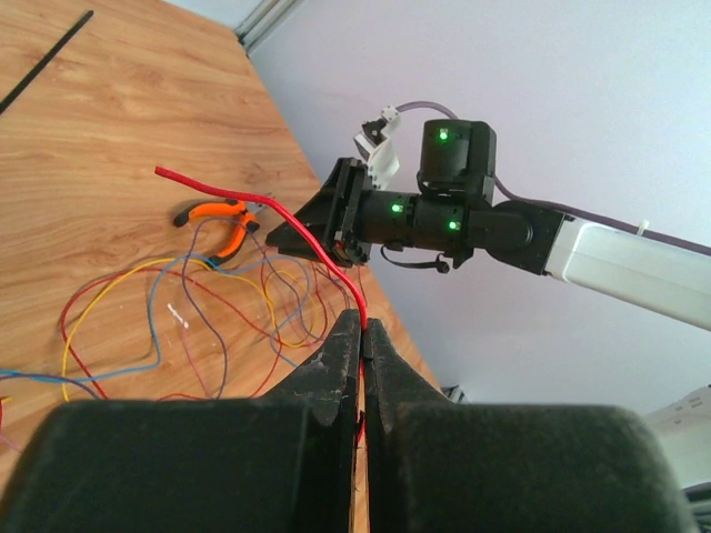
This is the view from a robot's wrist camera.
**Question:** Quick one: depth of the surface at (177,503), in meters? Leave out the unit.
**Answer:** 0.030

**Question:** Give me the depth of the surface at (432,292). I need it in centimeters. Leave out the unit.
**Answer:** 76.0

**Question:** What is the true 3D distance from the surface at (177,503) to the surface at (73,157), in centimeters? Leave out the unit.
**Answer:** 41.7

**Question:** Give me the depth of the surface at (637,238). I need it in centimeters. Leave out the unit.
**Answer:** 34.5

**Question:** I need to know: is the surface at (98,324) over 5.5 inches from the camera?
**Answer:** yes

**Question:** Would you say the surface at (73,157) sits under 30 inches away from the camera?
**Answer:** yes

